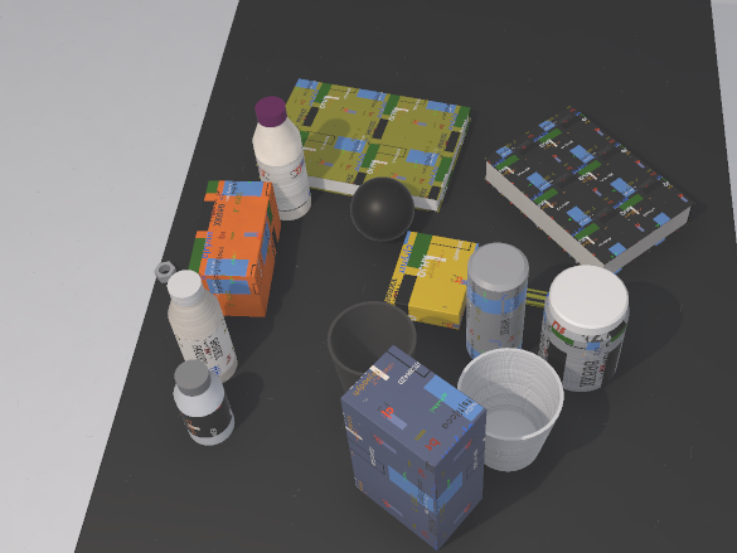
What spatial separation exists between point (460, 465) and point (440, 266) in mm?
277

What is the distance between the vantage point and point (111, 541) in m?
0.92

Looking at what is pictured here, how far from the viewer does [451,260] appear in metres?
1.04

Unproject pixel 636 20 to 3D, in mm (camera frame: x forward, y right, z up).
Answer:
(1269, 328, 312)

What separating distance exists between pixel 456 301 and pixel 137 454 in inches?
13.16

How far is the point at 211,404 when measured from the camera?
3.000ft

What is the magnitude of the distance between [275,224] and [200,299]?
190 mm

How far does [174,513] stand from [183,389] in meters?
0.12

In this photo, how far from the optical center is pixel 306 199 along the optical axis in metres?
1.11

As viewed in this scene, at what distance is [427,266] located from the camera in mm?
1037

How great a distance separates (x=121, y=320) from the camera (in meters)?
2.02

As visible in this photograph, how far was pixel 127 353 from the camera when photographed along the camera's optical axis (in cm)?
197.9

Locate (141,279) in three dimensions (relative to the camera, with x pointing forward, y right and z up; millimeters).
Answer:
(2082, -455, -5)

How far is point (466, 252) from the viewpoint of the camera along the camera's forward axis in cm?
104.4

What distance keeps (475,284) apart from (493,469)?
0.562ft

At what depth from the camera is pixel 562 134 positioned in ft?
3.68

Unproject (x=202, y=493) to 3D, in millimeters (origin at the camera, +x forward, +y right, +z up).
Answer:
(936, -150, -196)

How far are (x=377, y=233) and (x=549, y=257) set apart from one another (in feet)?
0.59
